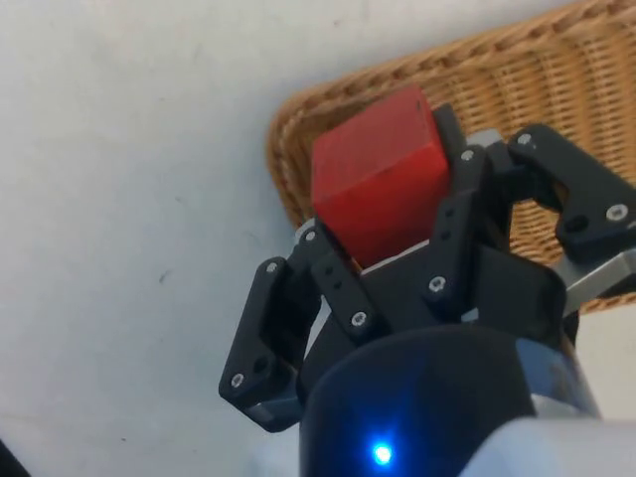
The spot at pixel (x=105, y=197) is 0 centimetres above the table.
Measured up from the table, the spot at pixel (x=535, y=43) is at 6 centimetres.
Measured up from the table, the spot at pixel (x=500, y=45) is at 6 centimetres.
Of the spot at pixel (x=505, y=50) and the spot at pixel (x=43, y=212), the spot at pixel (x=505, y=50) is higher.
